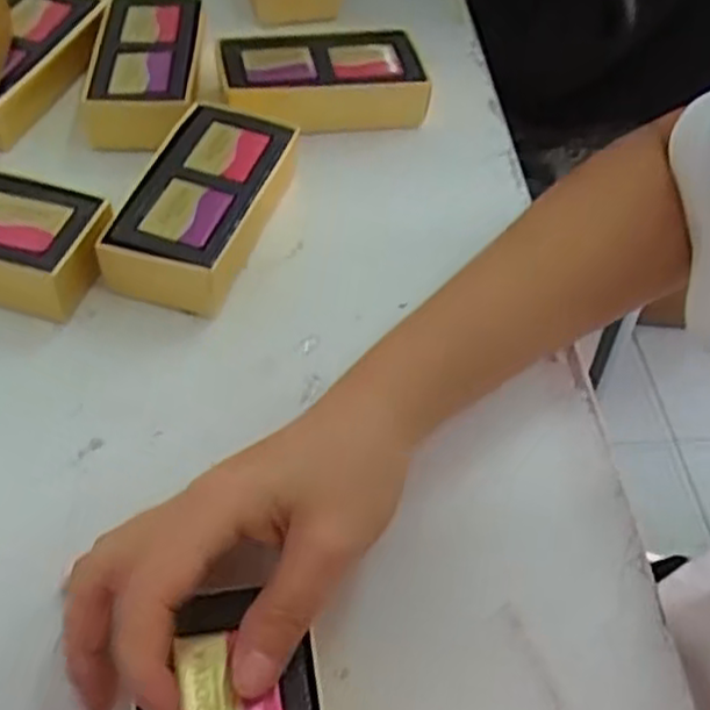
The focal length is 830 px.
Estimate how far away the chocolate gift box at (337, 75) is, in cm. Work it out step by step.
Endpoints: (221, 90), (429, 79)
Real span: about 12.1 cm
Apparent span = sqrt((429 - 221)^2 + (90 - 79)^2) = 208 px
Depth = focal length * real span / apparent span = 830 * 12.1 / 208 = 48.3 cm
